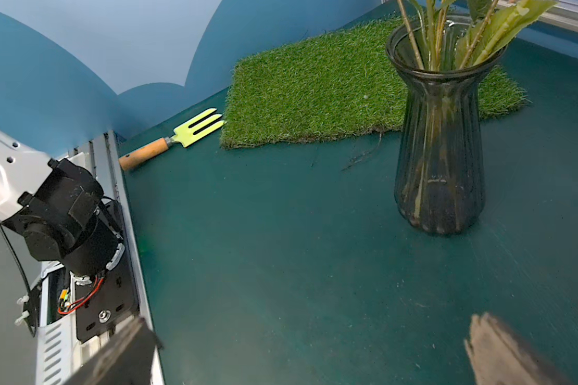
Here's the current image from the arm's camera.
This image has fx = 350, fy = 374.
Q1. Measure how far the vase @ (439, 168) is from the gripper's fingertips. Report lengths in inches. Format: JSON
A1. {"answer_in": 11.8}

